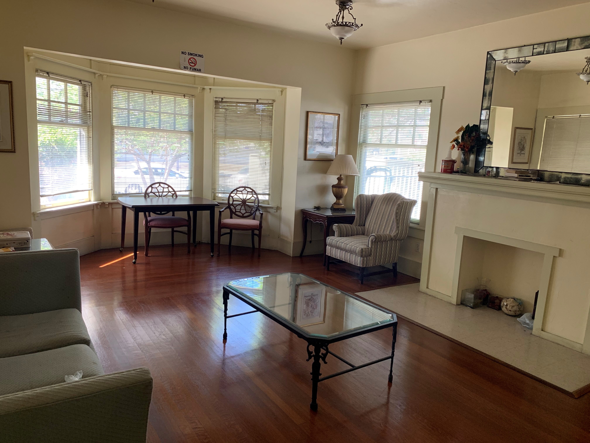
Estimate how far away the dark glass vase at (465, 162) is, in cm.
444.9
